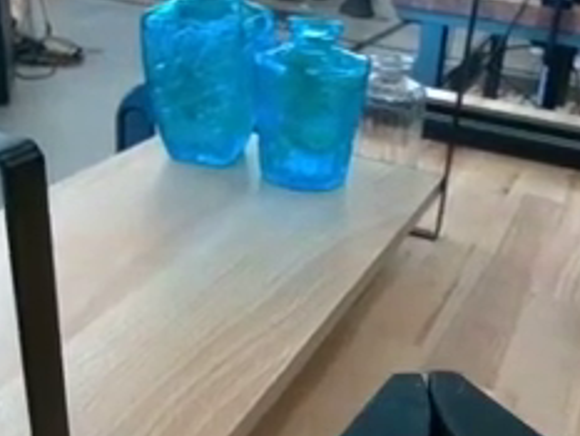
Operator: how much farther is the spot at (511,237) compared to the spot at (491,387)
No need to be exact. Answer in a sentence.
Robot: The spot at (511,237) is more remote from the camera than the spot at (491,387) by 17 centimeters.
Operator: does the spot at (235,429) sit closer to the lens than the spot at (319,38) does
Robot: Yes
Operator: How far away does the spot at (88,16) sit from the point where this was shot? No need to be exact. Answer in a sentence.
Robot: The spot at (88,16) lies at roughly 500 centimeters from the camera.
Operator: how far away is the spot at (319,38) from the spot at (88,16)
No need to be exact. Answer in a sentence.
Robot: The real-world distance between the spot at (88,16) and the spot at (319,38) is approximately 480 centimeters.
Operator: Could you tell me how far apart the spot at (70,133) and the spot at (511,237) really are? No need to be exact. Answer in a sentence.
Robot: From the spot at (70,133) to the spot at (511,237) it is 282 centimeters.
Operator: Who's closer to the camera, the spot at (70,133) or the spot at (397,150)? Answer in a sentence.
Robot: Depth-wise, of the spot at (70,133) and the spot at (397,150), the nearer is the spot at (397,150).
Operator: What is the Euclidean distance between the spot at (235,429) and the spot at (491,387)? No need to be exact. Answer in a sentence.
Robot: In the real scene, the spot at (235,429) and the spot at (491,387) are separated by 16 centimeters, point to point.
